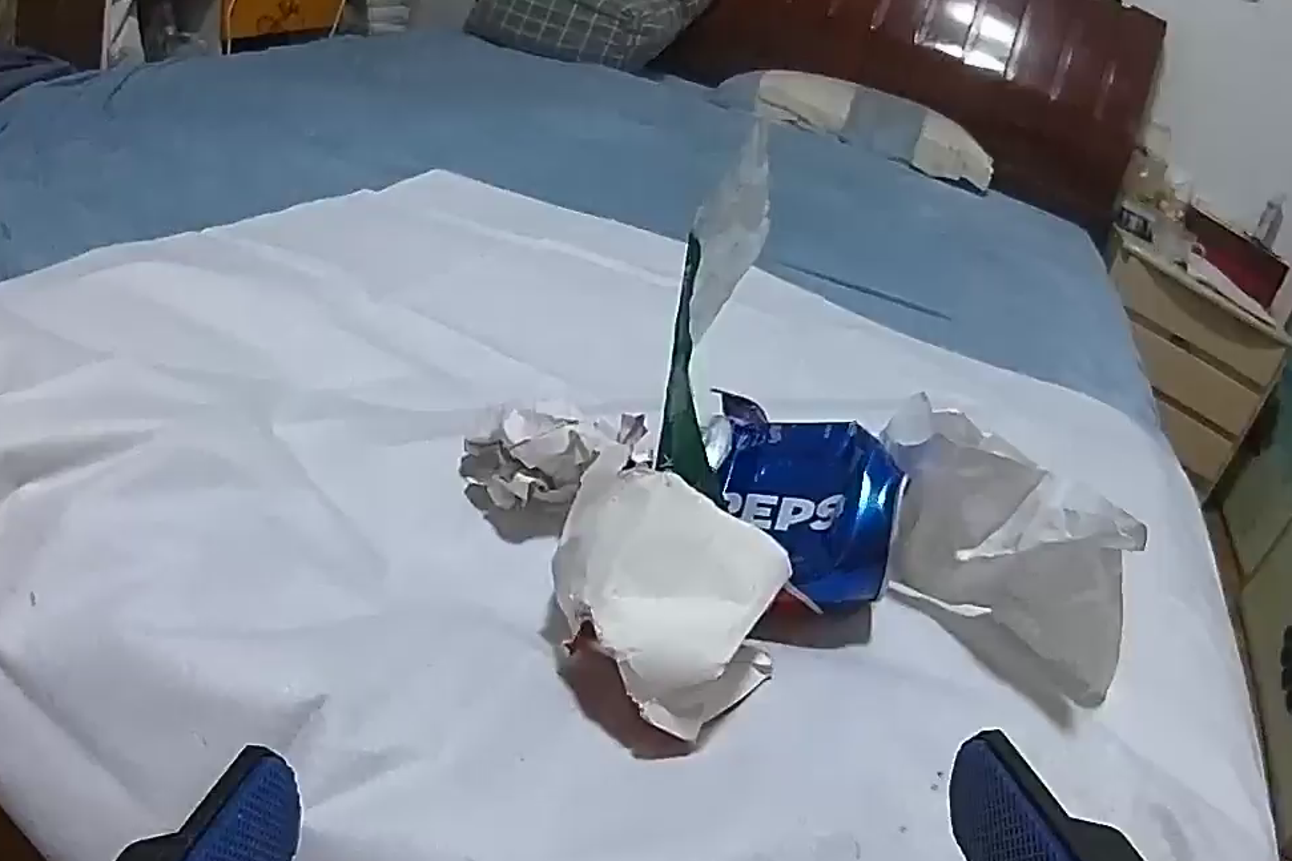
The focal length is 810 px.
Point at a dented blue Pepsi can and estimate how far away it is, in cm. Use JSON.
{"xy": [817, 486], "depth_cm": 31.1}
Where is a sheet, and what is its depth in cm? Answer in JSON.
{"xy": [506, 107], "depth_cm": 110.6}
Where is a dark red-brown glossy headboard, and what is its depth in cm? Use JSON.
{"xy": [1031, 59], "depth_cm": 155.8}
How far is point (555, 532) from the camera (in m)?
0.354
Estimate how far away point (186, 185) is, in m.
0.630
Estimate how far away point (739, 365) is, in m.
0.537
